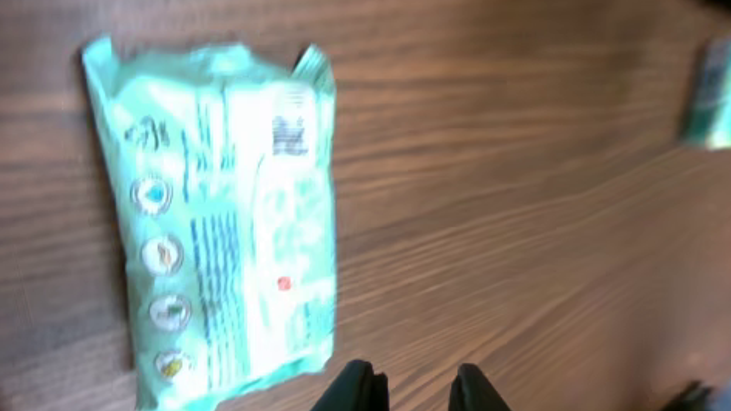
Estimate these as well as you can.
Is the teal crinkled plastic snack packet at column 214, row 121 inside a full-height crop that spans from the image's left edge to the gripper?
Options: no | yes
yes
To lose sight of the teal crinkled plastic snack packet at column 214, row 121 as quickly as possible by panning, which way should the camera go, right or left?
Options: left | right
right
